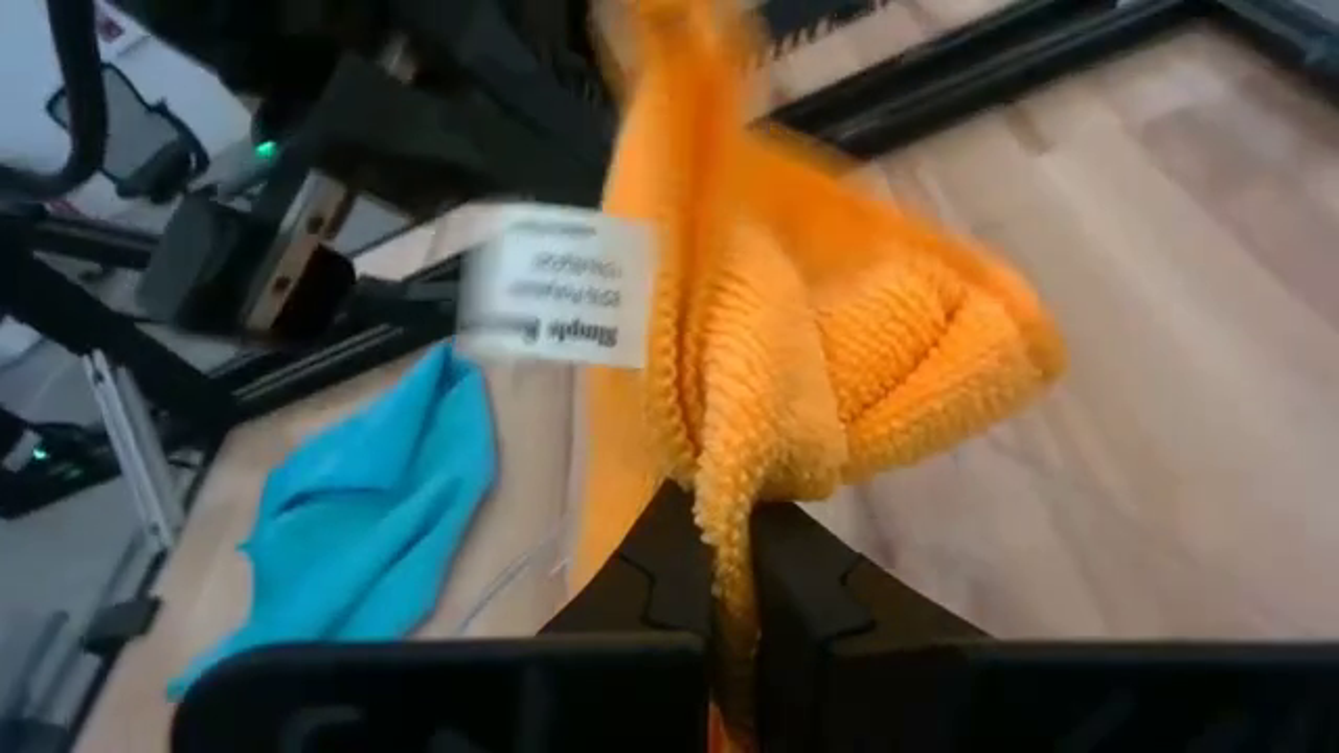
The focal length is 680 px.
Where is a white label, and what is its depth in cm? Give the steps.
Pixel: (555, 281)
Endpoints: (550, 357), (564, 207)
Apparent size = sqrt((564 - 550)^2 + (357 - 207)^2) = 151 px
Physical size: about 2.2 cm
Depth = focal length * physical size / apparent size = 680 * 2.2 / 151 = 9.9 cm
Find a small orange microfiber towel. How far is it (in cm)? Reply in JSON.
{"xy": [852, 337], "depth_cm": 10.5}
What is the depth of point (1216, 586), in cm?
21.0
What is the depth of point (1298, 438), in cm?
22.5
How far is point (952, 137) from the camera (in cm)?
39.6
